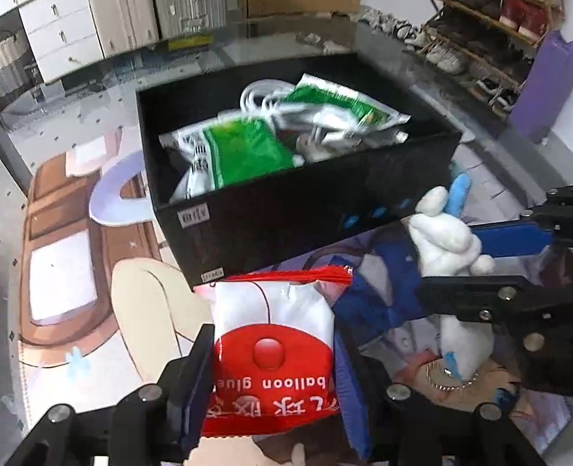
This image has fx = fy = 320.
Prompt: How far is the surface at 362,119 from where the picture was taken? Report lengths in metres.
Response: roughly 0.163 m

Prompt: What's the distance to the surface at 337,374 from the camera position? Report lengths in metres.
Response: roughly 0.097 m

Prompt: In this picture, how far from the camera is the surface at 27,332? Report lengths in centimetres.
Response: roughly 14.9 cm

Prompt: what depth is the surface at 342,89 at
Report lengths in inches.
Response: roughly 7.6 in

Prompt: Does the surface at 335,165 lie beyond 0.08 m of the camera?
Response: yes

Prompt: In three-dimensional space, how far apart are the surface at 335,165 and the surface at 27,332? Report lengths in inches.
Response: roughly 8.4 in

